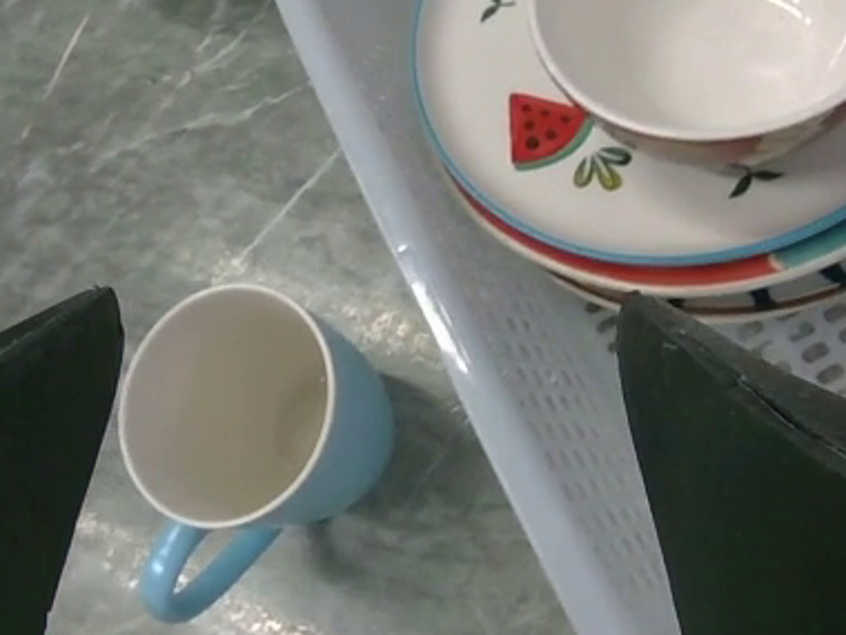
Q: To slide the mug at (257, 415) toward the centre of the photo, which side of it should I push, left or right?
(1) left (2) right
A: (1)
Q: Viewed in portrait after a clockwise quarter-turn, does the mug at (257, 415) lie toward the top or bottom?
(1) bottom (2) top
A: (2)
